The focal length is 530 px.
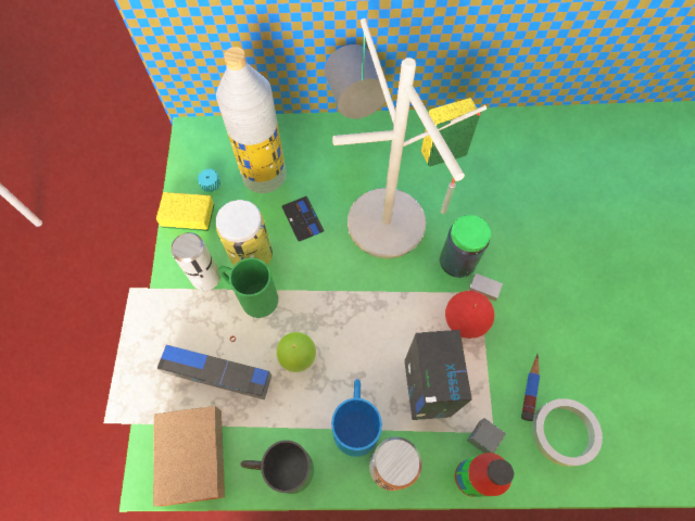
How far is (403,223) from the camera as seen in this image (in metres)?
0.991

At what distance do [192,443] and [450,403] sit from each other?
1.271 ft

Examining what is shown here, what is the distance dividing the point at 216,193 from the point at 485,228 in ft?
1.684

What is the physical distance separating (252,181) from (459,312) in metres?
0.450

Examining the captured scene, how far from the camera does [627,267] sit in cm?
97.0

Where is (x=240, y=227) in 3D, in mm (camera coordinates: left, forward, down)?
(171, 847, -53)

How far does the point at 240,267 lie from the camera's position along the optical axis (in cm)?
86.8

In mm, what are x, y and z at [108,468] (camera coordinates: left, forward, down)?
(760, 1659, 660)

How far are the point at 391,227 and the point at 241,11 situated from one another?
0.450 metres

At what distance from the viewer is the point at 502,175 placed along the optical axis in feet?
3.446

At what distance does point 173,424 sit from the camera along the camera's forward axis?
806 mm

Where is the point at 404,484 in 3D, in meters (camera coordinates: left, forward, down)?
(-0.075, 0.707, 0.295)

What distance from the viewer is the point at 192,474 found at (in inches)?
30.57

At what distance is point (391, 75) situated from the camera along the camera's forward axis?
1026mm

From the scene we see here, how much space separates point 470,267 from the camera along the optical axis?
36.15 inches

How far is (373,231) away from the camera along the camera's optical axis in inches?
38.71

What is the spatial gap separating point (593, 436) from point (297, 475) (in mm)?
458

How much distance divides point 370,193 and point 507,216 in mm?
259
